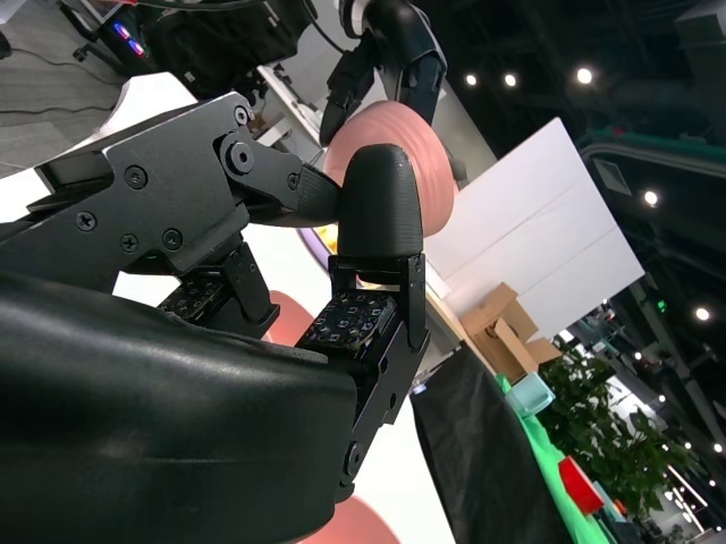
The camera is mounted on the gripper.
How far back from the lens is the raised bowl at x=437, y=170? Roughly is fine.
approximately 32cm

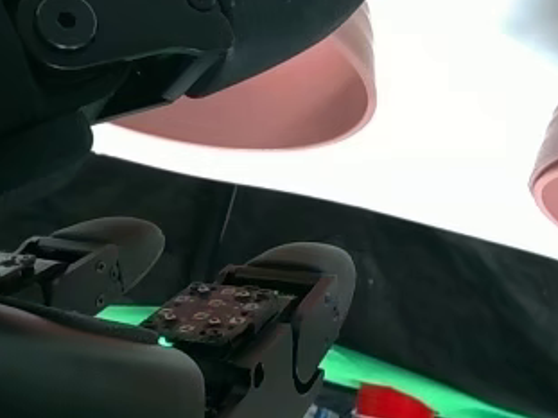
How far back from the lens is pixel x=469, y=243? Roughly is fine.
approximately 89cm

